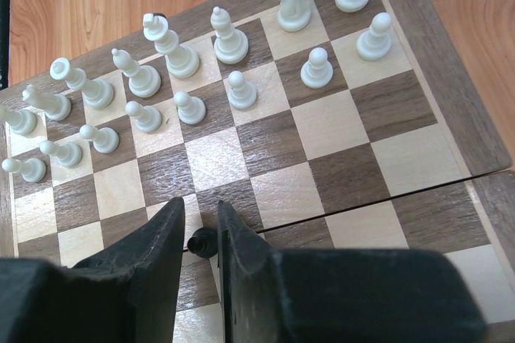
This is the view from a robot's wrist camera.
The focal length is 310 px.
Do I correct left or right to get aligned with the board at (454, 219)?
right
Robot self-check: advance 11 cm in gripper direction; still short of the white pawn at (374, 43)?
no
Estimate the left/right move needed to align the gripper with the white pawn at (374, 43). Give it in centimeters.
8.5 right
